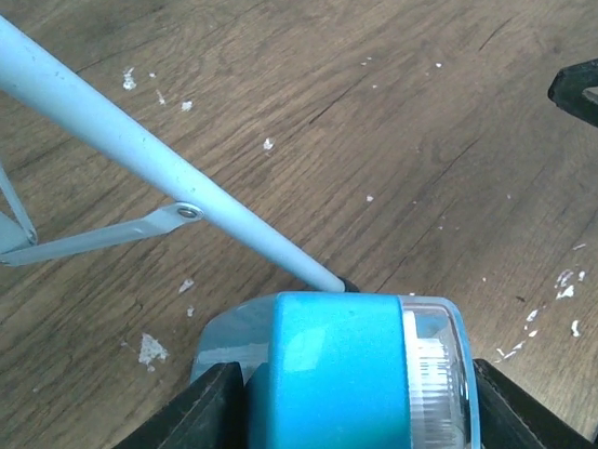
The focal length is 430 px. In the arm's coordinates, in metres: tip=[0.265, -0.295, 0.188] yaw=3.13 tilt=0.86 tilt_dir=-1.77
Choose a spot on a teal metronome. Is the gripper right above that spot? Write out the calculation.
Teal metronome: pixel (339, 386)
Going straight down, the gripper lands at: (350, 386)
Error right in the picture ≈ -0.007 m
Error up in the picture ≈ -0.002 m
Picture right, in the arm's axes = (cos(yaw), sin(yaw)) = (cos(3.13), sin(3.13)) = (-1.000, 0.012)
Picture up, in the arm's axes = (-sin(yaw), cos(yaw)) = (-0.012, -1.000)
Move = error right × picture right + error up × picture up = -0.007 × (-1.000, 0.012) + (-0.002) × (-0.012, -1.000) = (0.007, 0.002) m
New position = tip + move = (0.265, -0.295) + (0.007, 0.002) = (0.272, -0.293) m
Distance to move = √(0.007² + 0.002²) = 0.007 m
Lined up (within 0.02 m)? 0.007 < 0.02, so yes
